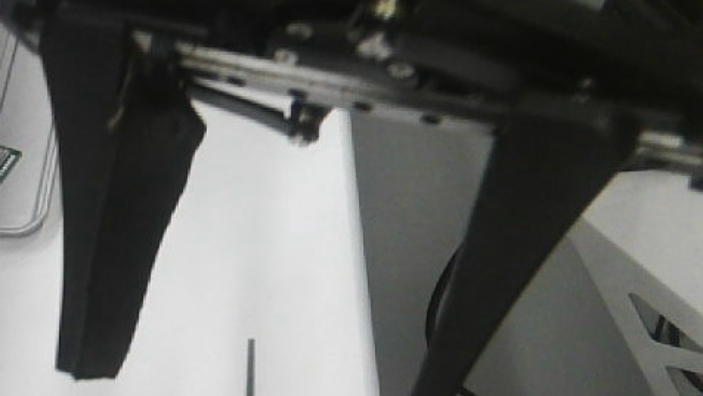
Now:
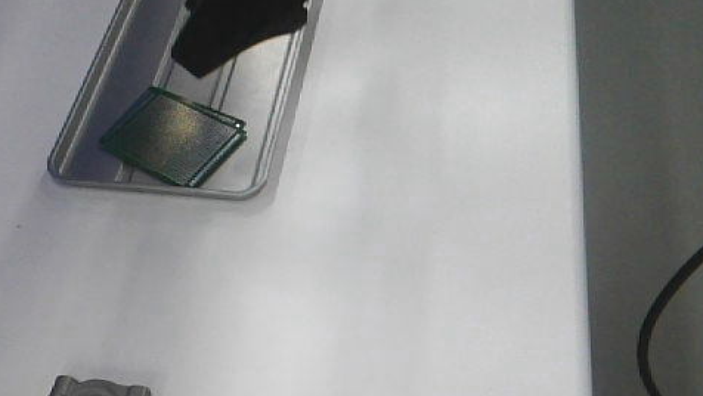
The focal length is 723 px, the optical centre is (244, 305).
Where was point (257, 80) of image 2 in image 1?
[30, 110]
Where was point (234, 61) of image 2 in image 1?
[4, 88]
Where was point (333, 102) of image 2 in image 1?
hidden
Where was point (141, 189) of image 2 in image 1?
out of view
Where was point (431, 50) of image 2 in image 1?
hidden
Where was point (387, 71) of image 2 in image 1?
hidden
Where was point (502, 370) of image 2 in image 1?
[295, 383]
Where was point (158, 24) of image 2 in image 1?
out of view
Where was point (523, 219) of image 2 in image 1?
[304, 230]
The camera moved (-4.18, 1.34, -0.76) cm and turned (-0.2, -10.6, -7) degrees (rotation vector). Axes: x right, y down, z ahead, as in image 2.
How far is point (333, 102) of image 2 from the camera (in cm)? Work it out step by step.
In image 1: hidden, so can't triangulate
Depth by eye ≈ 48.3 cm
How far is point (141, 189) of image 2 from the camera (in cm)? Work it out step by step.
In image 1: out of view, so can't triangulate
Depth by eye ≈ 45.7 cm
